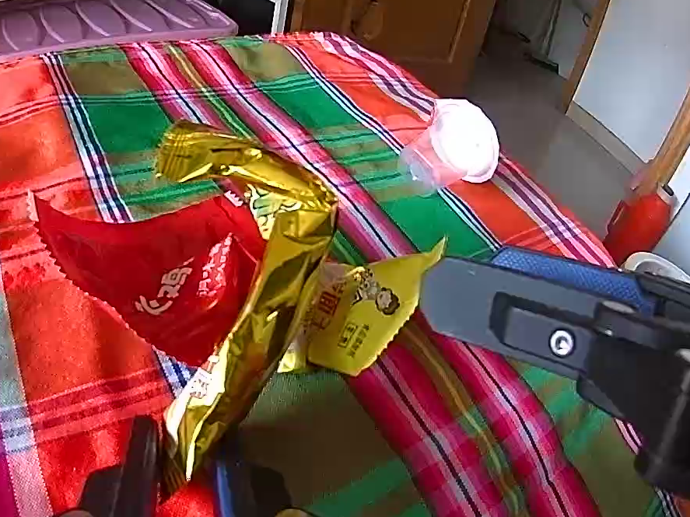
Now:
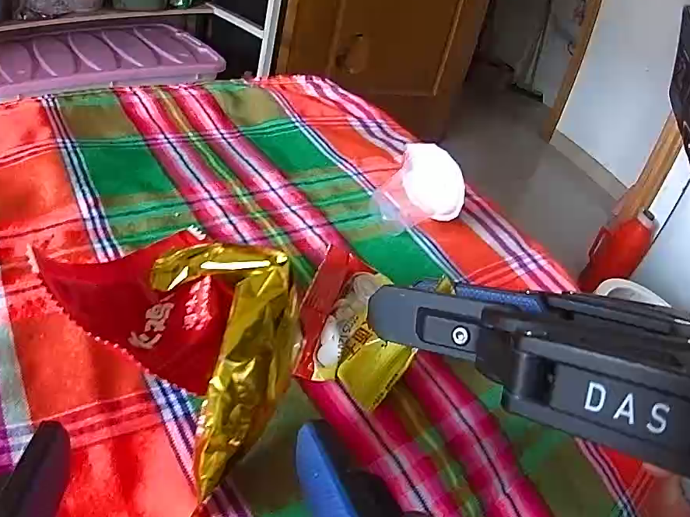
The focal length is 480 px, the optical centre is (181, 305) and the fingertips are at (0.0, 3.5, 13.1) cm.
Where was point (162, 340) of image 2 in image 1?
[173, 307]
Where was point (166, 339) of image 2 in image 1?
[178, 307]
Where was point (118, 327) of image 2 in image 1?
[129, 292]
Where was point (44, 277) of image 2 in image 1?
[47, 238]
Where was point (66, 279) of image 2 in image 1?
[74, 236]
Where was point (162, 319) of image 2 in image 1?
[176, 286]
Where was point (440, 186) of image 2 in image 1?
[473, 145]
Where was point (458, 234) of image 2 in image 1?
[491, 198]
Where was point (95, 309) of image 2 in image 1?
[105, 270]
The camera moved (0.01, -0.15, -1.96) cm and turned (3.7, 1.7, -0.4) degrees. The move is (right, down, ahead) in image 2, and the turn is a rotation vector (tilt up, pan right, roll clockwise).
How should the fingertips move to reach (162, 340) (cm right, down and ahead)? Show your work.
Same point in image 1: (173, 307)
Lens distortion: small
With the camera's turn undone = (173, 307) rotated by (-3.7, -1.7, 0.4) degrees = (159, 338)
Parallax in x = 159 - 162 = -3 px, too small to triangulate
Estimated depth ≈ 14.4 cm
Right of the camera = (x - centre x) × depth / focal length = (162 - 181) × 14.4 / 480 = -0.6 cm
Down from the camera = (y - centre y) × depth / focal length = (340 - 305) × 14.4 / 480 = 1.1 cm
From the fingertips = (right, down, depth) - fingertips = (-0.6, 1.1, 14.4) - (0.0, 3.5, 13.1) = (-0.6, -2.4, 1.3) cm
Would closing now pinch that exact spot? no
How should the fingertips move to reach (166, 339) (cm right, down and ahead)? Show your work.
Same point in image 1: (178, 307)
Lens distortion: small
With the camera's turn undone = (178, 307) rotated by (-3.7, -1.7, 0.4) degrees = (164, 338)
Parallax in x = 164 - 166 = -2 px, too small to triangulate
Estimated depth ≈ 14.4 cm
Right of the camera = (x - centre x) × depth / focal length = (166 - 181) × 14.4 / 480 = -0.5 cm
Down from the camera = (y - centre y) × depth / focal length = (339 - 305) × 14.4 / 480 = 1.0 cm
From the fingertips = (right, down, depth) - fingertips = (-0.5, 1.0, 14.4) - (0.0, 3.5, 13.1) = (-0.5, -2.5, 1.3) cm
Would closing now pinch that exact spot? no
